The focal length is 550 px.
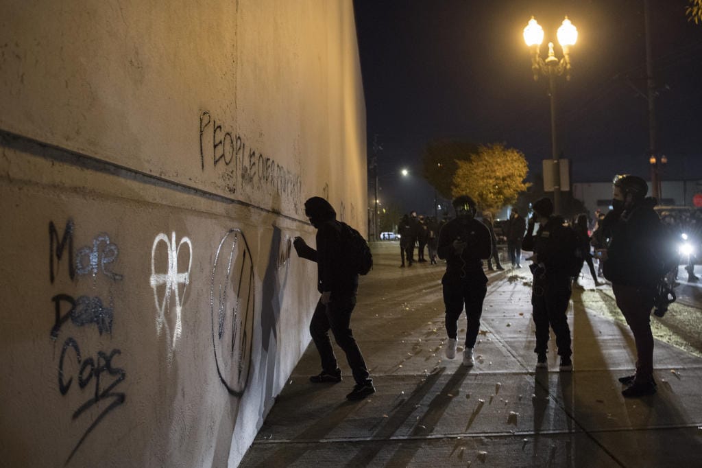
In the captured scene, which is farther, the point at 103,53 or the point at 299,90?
the point at 299,90

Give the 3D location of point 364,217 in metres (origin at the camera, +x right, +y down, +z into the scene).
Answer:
(0.72, -0.86, 29.64)

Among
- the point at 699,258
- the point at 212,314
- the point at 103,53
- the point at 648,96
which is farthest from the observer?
the point at 648,96

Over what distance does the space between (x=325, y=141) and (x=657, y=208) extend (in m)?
12.3

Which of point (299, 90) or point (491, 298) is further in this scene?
point (491, 298)

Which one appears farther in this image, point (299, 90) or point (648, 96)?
point (648, 96)

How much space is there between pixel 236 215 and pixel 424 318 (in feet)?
19.0

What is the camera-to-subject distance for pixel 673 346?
21.5 feet

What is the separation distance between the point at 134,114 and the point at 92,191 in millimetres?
433

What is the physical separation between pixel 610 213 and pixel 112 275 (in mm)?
4532

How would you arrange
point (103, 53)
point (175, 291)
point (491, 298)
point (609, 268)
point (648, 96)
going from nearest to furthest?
1. point (103, 53)
2. point (175, 291)
3. point (609, 268)
4. point (491, 298)
5. point (648, 96)

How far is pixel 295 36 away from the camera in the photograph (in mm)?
6043

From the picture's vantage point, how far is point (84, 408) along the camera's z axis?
1.72 metres

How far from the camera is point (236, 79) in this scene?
11.7 ft

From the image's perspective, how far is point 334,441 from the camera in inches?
153

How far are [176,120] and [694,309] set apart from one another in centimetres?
959

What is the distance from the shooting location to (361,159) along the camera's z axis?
2808 centimetres

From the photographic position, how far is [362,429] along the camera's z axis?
411 cm

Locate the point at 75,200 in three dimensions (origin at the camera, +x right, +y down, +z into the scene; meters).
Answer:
(-0.84, -0.10, 1.69)

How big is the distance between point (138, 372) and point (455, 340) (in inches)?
174

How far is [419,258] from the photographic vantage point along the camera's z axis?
20.9 meters

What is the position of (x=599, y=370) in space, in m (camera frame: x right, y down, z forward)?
(2.50, 1.38, 5.57)

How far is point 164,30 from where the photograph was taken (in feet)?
7.90
